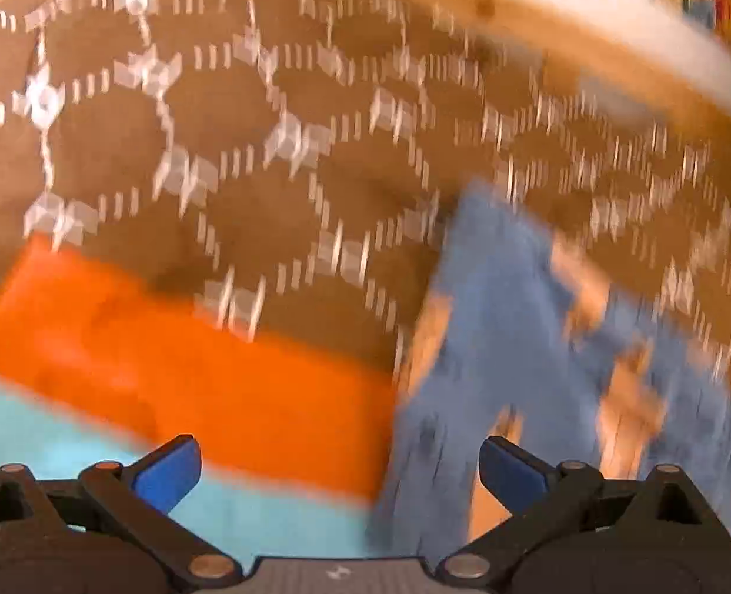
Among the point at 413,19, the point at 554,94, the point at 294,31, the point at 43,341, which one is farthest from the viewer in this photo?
the point at 554,94

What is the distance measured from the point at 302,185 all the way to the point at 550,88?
0.320m

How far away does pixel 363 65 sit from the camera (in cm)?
28.9

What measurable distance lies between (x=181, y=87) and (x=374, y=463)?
0.206 m

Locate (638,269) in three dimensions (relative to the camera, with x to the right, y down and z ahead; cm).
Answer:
(19.1, -2.3, 26.3)

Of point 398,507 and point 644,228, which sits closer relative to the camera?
point 398,507

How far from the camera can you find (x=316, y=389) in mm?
184

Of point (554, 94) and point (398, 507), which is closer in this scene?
point (398, 507)

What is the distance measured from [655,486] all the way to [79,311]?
0.200 meters

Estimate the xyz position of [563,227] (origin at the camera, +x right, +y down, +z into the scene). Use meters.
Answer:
(0.140, -0.051, 0.285)

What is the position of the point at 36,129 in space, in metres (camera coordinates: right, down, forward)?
(-0.152, -0.083, 0.151)

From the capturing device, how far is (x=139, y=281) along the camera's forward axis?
0.561 ft

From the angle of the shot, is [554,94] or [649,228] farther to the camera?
[554,94]

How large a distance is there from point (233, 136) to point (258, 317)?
95 millimetres

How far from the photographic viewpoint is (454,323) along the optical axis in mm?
204

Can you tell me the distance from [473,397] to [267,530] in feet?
0.339

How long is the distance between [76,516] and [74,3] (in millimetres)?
265

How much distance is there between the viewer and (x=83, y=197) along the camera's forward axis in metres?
0.162

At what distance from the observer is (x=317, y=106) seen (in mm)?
240

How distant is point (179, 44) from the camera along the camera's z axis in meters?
0.200

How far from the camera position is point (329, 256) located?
8.64 inches

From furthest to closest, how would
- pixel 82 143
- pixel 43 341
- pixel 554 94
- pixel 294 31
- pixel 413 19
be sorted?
1. pixel 554 94
2. pixel 413 19
3. pixel 294 31
4. pixel 82 143
5. pixel 43 341

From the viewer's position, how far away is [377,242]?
23.2 centimetres
